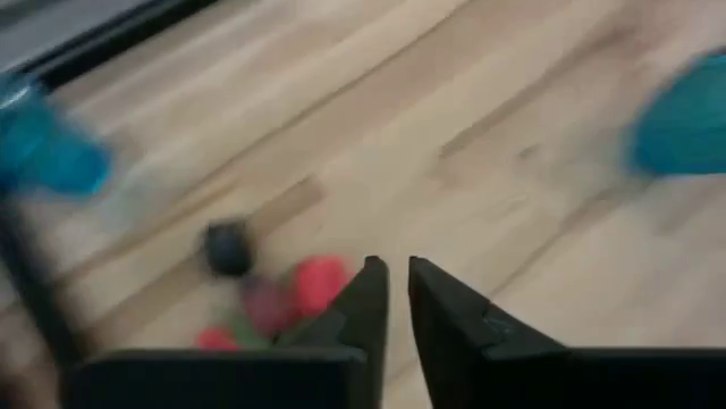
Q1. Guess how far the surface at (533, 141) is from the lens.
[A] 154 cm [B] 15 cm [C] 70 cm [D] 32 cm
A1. [D] 32 cm

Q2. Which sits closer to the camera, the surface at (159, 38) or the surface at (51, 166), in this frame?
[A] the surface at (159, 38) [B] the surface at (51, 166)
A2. [B] the surface at (51, 166)

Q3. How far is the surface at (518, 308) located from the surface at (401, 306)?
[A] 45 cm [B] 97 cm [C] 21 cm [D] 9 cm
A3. [D] 9 cm

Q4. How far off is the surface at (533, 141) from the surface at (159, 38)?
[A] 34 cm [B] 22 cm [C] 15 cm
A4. [A] 34 cm

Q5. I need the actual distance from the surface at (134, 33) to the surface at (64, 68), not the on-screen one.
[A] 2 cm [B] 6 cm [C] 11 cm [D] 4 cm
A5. [B] 6 cm

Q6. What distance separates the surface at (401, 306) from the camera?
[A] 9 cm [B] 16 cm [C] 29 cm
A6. [C] 29 cm

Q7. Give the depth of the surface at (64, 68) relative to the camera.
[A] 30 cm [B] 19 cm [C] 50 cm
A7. [A] 30 cm

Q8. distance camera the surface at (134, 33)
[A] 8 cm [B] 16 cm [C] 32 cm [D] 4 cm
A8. [C] 32 cm

